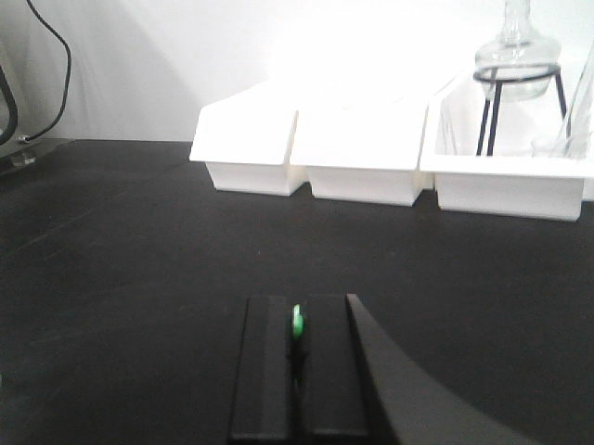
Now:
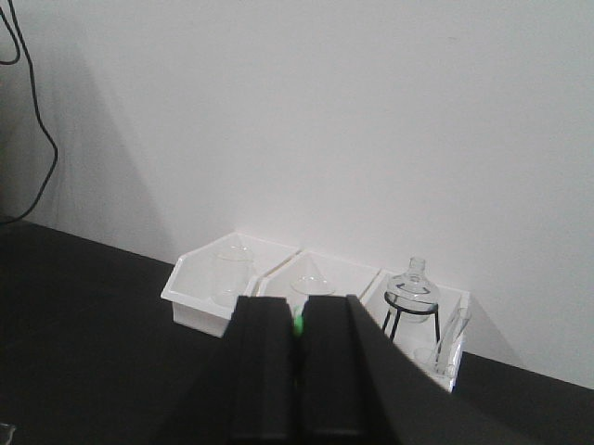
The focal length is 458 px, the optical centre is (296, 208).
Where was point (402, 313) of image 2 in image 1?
[503, 89]
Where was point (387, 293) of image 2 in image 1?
[478, 72]
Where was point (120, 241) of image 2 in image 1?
[160, 132]
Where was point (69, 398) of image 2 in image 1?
[87, 278]
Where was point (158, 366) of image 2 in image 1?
[194, 232]
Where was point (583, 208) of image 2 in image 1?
out of view
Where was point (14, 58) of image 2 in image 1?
out of view
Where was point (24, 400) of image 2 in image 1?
[37, 287]
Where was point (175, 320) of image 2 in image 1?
[217, 186]
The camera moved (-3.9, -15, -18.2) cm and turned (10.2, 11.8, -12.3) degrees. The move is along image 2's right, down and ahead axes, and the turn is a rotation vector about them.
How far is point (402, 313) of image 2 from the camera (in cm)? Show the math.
Same point in image 1: (503, 89)
Lens distortion: small
Corrected for the turn = (503, 89) rotated by (-10.2, -11.8, 12.3) degrees = (405, 211)
Parallax in y = 211 - 313 = -102 px
Pixels from centre = 211 - 208 = 3 px
Depth = (focal length * move down - pixels from centre * move ahead) / parallax = (458 * (-15) - 3 * (-18.2)) / (-102) = (-6870 - (-54.6)) / (-102) = -6815.4 / (-102) = 66.8 cm
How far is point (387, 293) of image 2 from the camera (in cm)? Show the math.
Same point in image 1: (478, 72)
Lens distortion: small
Corrected for the turn = (478, 72) rotated by (-10.2, -11.8, 12.3) degrees = (387, 190)
Parallax in y = 190 - 293 = -103 px
Pixels from centre = 190 - 208 = -18 px
Depth = (focal length * move down - pixels from centre * move ahead) / parallax = (458 * (-15) - (-18) * (-18.2)) / (-103) = (-6870 - 327.6) / (-103) = -7197.6 / (-103) = 69.9 cm
